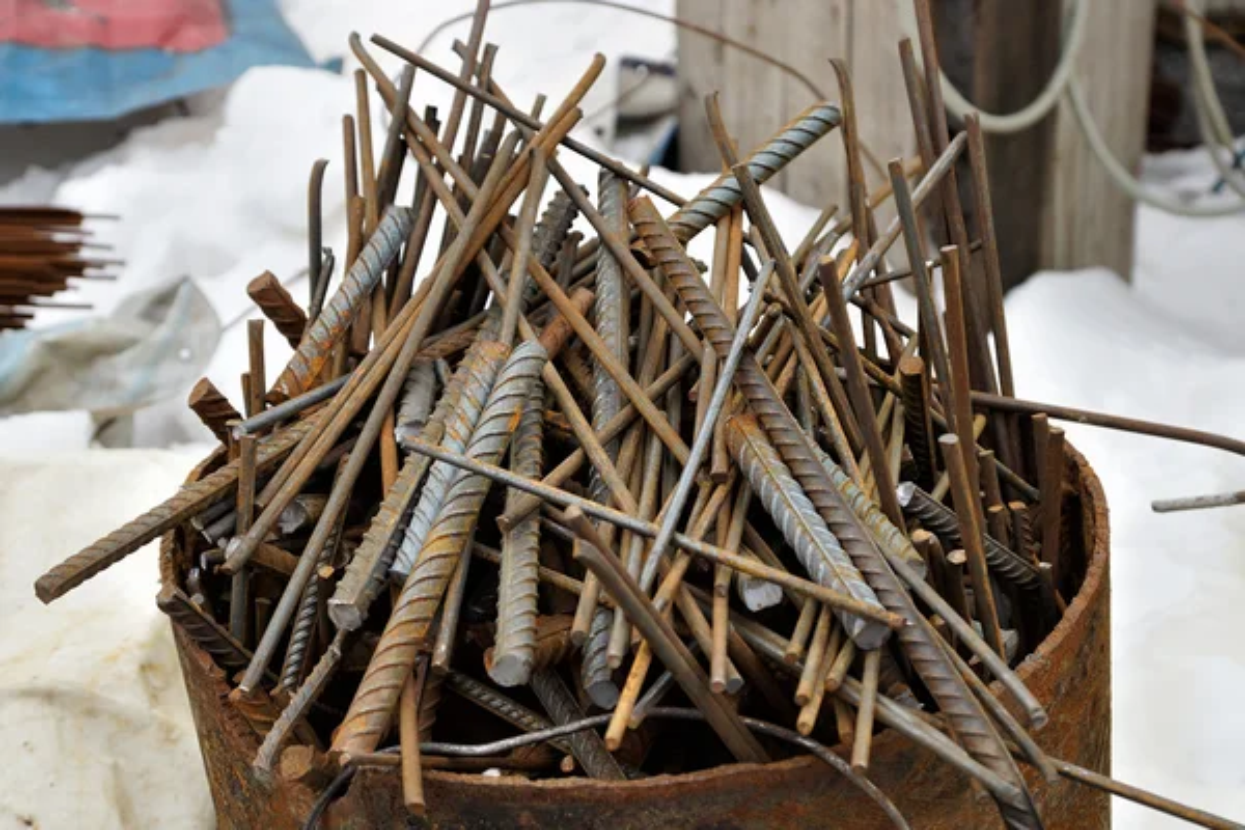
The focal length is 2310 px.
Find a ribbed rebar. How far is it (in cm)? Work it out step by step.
Pixel: (602, 416)
Opposite edges: (598, 702), (611, 175)
Size in the image = √((611 − 598)² + (702 − 175)²) = 527 px
Real size ≈ 33.4 cm
Depth = focal length × real size / size in the image = 2310 × 33.4 / 527 = 146.4 cm
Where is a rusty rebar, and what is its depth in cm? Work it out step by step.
Pixel: (438, 559)
Opposite edges: (347, 754), (534, 343)
Size in the image = √((534 − 347)² + (754 − 343)²) = 452 px
Real size ≈ 25.9 cm
Depth = focal length × real size / size in the image = 2310 × 25.9 / 452 = 132.4 cm
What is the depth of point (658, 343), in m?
1.476
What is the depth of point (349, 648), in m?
1.359
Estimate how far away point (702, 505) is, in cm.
135.3
